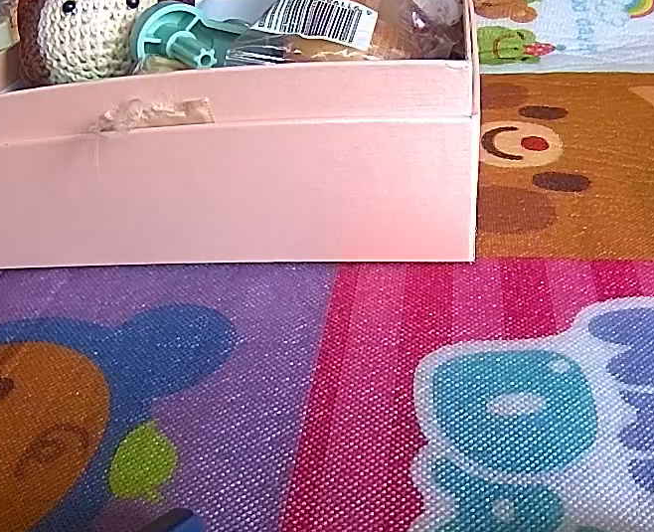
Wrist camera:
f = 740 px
Query: How far off is the point at (124, 457) from whoever took this picture?
Result: Approximately 7.1 in.
Query: Quick one: the point at (301, 487) or the point at (477, 305), which is farther out from the camera?
Result: Looks like the point at (477, 305).
Query: Find which of the point at (408, 450) and the point at (561, 27) lies farther from the camera.
Result: The point at (561, 27) is the farther one.
Query: What's the distance to the point at (444, 103) from the camera position?
Result: Roughly 8.2 in.
Query: Determine the distance from the point at (301, 487) to the point at (561, 27).
Result: Roughly 13.9 in in a straight line.
Query: How far into the scene is the point at (381, 422), counting from the camera?
Result: Roughly 7.1 in from the viewpoint.
Query: What is the Euclidean distance between the point at (381, 422) and the point at (477, 305)?
Result: approx 2.2 in
